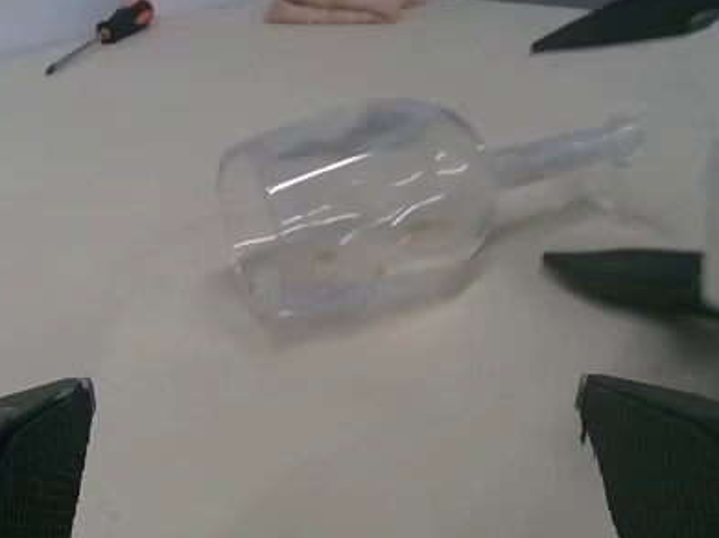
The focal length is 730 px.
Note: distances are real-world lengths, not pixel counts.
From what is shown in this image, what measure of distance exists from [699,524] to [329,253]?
0.180m

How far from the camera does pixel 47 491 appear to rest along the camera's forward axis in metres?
0.078

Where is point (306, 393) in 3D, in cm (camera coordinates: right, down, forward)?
(-1.7, 4.0, 23.0)

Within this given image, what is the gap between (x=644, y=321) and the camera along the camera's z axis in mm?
265

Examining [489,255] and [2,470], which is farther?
[489,255]

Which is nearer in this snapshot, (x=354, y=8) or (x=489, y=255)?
(x=489, y=255)

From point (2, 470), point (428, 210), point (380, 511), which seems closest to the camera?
point (2, 470)

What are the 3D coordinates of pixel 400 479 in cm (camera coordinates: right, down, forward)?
(1.1, 5.8, 19.9)

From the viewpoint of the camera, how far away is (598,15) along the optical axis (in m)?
0.240

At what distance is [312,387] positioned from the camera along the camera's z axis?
23.3 centimetres

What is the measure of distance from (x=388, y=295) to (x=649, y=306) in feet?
0.293

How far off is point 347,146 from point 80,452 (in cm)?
17.6

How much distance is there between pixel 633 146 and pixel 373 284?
0.139 meters

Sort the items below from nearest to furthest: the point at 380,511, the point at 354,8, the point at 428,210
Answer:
the point at 380,511
the point at 428,210
the point at 354,8

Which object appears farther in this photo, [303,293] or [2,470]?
[303,293]

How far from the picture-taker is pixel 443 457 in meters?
0.207

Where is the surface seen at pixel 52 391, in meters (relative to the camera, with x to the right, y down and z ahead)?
(-0.039, 0.015, 0.088)

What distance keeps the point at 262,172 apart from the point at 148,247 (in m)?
0.092

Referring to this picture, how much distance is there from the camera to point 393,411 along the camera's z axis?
22.4 cm

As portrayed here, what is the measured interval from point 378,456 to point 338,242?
7.6 cm

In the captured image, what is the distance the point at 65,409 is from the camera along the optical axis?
8.7 cm

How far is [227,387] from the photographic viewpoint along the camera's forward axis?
23.1 cm

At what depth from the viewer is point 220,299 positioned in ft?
0.907
